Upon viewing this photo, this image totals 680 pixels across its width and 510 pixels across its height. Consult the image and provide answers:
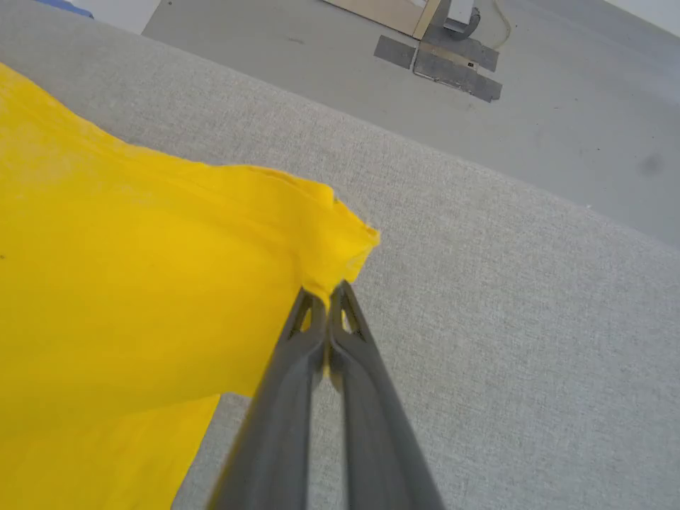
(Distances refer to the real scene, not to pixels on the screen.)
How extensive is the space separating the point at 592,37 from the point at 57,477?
1.030 meters

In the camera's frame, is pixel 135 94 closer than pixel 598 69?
Yes

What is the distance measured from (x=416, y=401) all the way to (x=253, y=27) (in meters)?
0.692

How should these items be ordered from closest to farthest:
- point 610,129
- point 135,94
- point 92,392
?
point 92,392 → point 135,94 → point 610,129

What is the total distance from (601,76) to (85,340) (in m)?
0.947

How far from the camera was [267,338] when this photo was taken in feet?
0.559

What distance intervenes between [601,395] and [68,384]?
0.939 ft

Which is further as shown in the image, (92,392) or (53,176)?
(53,176)

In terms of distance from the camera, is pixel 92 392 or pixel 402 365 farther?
pixel 402 365

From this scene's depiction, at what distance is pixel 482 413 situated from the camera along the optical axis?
19.5 cm

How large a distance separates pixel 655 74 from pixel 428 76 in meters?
0.504

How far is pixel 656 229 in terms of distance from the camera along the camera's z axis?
677 mm

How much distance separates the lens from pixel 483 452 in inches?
7.53

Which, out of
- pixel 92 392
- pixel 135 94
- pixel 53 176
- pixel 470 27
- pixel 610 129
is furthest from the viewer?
pixel 610 129

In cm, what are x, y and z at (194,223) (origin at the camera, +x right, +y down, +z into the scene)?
(-7.9, -1.7, 18.3)

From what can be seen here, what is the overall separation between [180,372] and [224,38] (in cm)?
65.0

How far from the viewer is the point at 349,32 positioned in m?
0.651

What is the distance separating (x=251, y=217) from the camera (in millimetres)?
183

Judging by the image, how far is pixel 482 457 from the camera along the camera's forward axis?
0.191 m

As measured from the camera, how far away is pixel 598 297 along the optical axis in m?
0.226

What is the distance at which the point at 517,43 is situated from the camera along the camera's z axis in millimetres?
703

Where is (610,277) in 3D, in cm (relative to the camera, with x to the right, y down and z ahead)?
(17.2, 1.4, 23.2)

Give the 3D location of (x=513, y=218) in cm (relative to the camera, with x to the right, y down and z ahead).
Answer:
(10.8, -2.3, 22.7)
